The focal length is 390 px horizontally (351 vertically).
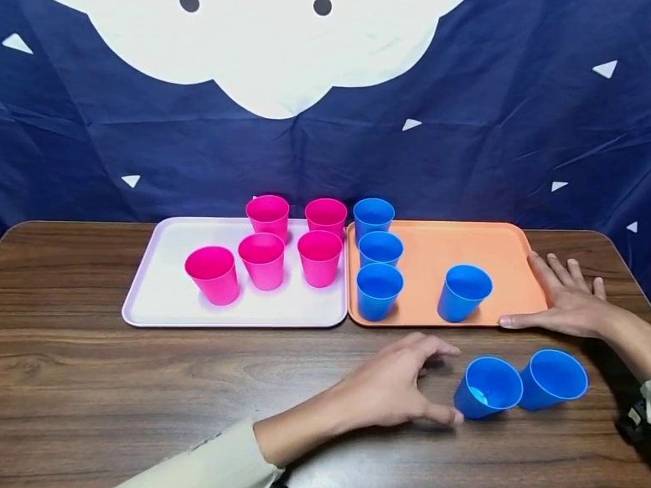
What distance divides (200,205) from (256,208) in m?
0.12

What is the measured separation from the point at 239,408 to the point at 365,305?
0.21 metres

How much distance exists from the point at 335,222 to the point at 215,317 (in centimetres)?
22.4

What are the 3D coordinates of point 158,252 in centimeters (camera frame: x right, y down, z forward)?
(-25.0, 1.5, 61.2)

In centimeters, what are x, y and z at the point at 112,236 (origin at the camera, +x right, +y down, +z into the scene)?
(-34.2, -1.2, 66.0)

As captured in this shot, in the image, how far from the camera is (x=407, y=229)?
2.262 ft

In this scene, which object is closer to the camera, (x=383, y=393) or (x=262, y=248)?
(x=383, y=393)

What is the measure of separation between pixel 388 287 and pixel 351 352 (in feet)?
0.36

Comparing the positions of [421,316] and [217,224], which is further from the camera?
[217,224]

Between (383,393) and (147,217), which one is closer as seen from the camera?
(383,393)

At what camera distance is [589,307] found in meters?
0.49

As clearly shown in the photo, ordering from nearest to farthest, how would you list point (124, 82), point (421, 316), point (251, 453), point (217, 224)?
point (251, 453)
point (124, 82)
point (421, 316)
point (217, 224)

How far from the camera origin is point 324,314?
55.2 centimetres

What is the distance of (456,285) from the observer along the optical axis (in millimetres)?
495

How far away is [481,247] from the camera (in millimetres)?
644

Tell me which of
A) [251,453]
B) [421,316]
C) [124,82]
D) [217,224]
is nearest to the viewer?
[251,453]

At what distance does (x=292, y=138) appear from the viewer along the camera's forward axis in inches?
21.53

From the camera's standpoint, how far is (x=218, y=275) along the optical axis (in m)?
0.50

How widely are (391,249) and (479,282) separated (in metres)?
0.13

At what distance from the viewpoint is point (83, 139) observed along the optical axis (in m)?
0.54

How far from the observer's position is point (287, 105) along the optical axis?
508 mm

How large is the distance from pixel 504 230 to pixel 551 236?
0.10m

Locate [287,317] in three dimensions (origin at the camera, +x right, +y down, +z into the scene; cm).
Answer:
(-5.3, 11.4, 55.0)
